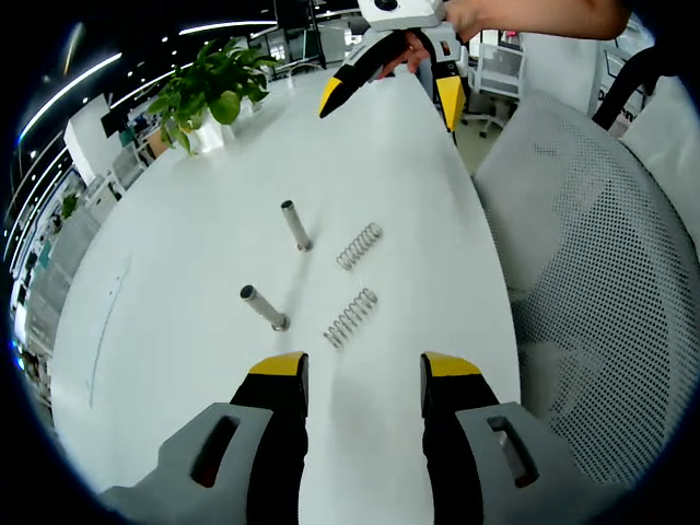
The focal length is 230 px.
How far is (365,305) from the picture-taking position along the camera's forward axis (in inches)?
7.43

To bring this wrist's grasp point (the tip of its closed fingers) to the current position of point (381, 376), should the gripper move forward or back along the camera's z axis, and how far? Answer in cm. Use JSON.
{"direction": "forward", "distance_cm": 3.7}

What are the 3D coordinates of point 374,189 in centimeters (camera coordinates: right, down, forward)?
(1.8, -8.4, 27.9)

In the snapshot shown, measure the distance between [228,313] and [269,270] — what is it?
0.203 ft

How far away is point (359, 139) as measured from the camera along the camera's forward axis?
374 millimetres

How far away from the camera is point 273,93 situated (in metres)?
0.887

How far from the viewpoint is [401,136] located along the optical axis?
0.371m

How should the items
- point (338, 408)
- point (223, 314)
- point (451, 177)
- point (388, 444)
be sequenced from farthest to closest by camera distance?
point (451, 177) > point (223, 314) > point (338, 408) > point (388, 444)

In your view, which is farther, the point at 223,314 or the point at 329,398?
the point at 223,314

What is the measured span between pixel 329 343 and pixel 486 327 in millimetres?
127

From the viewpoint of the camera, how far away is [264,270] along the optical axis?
22.3 centimetres

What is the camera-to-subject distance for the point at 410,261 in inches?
8.26

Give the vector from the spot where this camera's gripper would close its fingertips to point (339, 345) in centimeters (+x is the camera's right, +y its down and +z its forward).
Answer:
(-1.9, 1.0, 5.5)

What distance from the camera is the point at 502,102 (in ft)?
6.836

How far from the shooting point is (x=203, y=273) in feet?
0.755

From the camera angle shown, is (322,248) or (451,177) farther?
(451,177)

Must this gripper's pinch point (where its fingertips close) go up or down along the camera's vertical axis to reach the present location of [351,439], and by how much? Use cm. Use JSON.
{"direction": "down", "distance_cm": 6.9}

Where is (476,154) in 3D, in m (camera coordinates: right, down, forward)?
(1.105, -0.971, 1.847)

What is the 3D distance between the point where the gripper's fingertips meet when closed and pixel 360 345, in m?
0.054

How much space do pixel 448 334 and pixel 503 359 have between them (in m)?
0.052

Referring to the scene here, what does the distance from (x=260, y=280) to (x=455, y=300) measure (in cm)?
18.3

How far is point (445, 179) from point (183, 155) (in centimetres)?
80.0

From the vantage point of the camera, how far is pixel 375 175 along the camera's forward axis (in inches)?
11.74

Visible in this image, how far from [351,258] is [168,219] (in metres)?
0.373

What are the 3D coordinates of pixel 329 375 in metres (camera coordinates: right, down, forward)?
(-0.022, 0.089, 0.156)

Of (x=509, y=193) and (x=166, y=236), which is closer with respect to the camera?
(x=509, y=193)

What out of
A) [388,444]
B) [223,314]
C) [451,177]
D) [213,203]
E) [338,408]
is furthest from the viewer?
[213,203]
